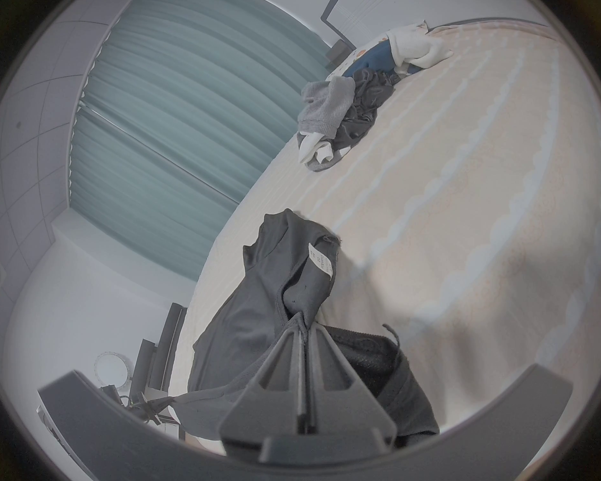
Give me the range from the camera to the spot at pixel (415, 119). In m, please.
It's about 0.187 m away.
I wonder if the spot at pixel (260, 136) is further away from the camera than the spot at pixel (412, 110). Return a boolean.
True
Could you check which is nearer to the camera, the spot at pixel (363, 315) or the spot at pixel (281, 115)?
The spot at pixel (363, 315) is nearer.
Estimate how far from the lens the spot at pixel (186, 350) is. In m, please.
The depth is 0.547 m.
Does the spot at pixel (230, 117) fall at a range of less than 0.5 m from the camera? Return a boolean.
False
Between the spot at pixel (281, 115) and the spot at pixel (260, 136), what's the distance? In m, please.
Roughly 0.264 m.
